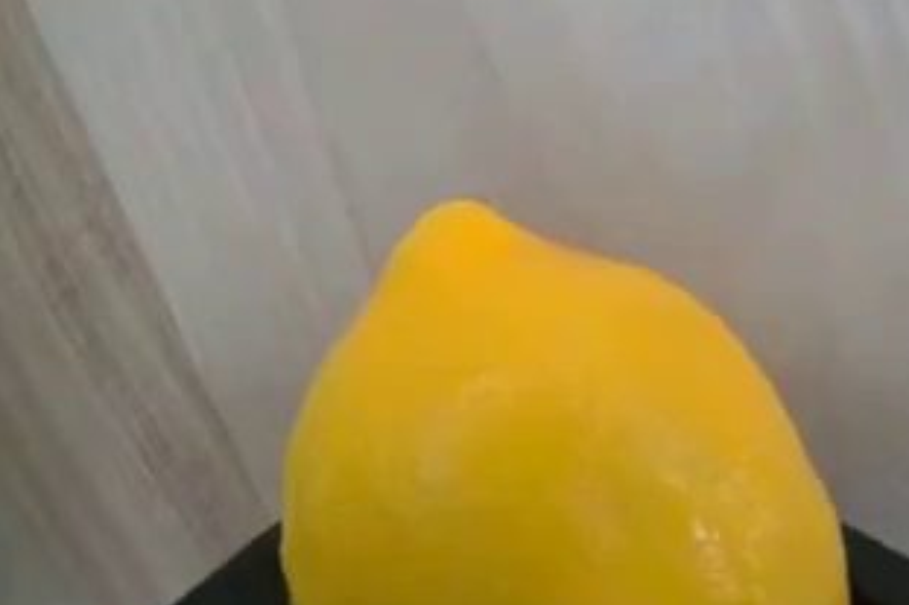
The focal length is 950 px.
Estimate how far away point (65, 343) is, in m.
0.116
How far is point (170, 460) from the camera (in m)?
0.116
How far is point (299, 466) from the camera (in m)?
0.079
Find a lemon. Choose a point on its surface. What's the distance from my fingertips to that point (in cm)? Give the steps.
Where the fingertips would meet: at (554, 528), depth ≈ 10.9 cm
Lemon: at (568, 577), depth ≈ 6.9 cm
Ahead = object depth - fingertip depth = 6.9 - 10.9 = -4.0 cm
Right of the fingertips ≈ -0.3 cm
Down from the fingertips ≈ -0.3 cm
Total distance = √(ahead² + right² + down²) = √((-4.0)² + (-0.3)² + (-0.3)²) = 4.0 cm
